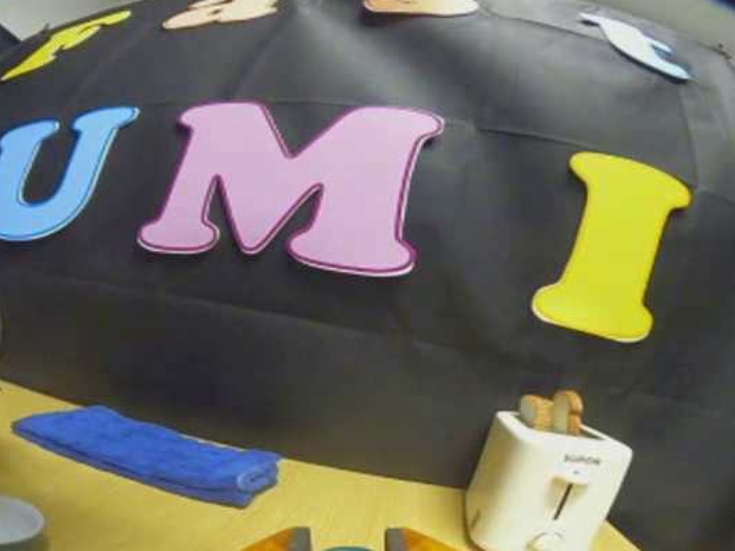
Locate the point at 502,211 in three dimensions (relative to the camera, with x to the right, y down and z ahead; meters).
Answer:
(0.171, -0.099, 0.552)

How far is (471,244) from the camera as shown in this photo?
0.545m

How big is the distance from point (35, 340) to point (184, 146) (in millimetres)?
443

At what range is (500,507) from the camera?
0.317 meters

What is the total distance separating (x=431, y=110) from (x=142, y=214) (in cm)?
45.8

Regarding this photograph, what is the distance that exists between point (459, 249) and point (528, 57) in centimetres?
44.1

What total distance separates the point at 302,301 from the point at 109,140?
49.4cm

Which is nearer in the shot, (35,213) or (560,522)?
(560,522)

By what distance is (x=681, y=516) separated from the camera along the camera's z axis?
0.418 metres

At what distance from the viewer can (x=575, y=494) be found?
294 millimetres

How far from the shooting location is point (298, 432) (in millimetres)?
553

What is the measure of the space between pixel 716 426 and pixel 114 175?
3.275ft

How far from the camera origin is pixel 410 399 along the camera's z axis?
535 millimetres

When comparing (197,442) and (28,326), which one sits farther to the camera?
(28,326)

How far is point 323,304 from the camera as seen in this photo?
1.829ft

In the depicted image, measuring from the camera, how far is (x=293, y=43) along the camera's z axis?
69.7cm

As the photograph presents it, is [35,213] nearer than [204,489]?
No

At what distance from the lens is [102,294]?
59.8cm

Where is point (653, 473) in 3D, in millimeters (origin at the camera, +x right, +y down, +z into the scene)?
(389, 268, 442)

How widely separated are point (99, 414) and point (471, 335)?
54.2cm

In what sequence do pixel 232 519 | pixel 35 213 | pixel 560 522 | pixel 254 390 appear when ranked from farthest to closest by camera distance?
pixel 35 213, pixel 254 390, pixel 232 519, pixel 560 522

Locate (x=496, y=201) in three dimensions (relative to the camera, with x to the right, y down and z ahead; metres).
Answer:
(0.166, -0.114, 0.557)

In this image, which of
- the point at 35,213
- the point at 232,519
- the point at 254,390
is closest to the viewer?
the point at 232,519
